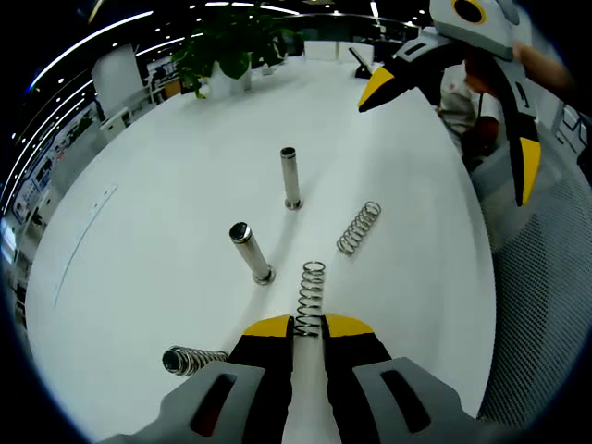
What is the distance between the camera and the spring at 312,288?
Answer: 13.8 cm
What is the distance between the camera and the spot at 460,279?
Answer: 12.9 cm
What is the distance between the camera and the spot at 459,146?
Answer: 62.8 cm
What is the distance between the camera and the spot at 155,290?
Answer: 13.4 cm
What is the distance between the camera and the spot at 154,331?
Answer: 11.2 cm
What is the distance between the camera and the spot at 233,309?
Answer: 12.9 cm
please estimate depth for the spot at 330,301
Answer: 13.1 cm
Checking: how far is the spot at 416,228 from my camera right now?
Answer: 16.4 cm
